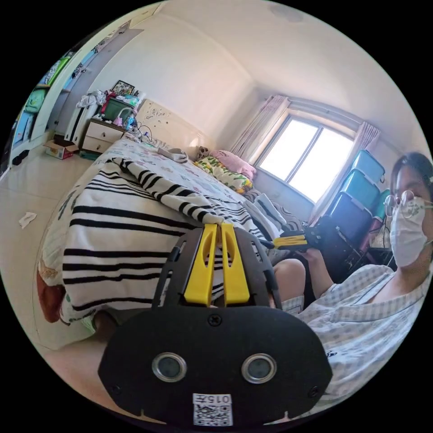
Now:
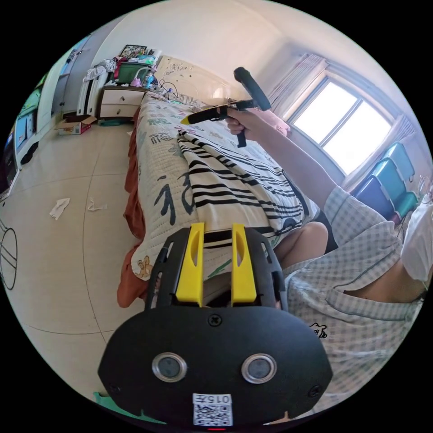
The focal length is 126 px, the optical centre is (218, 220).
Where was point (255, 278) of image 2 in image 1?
on the gripper
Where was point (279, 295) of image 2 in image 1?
on the gripper
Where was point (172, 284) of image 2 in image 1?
on the gripper
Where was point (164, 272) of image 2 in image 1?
on the gripper
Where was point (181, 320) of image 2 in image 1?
on the gripper
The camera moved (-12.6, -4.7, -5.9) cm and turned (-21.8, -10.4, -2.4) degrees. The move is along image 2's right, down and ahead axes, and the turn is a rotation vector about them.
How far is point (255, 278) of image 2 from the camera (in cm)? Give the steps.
Match in image 1: it moves with the camera, so can't triangulate
Depth by eye ≈ 7.0 cm
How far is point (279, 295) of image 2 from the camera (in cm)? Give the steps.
Match in image 1: it moves with the camera, so can't triangulate
Depth by eye ≈ 5.9 cm
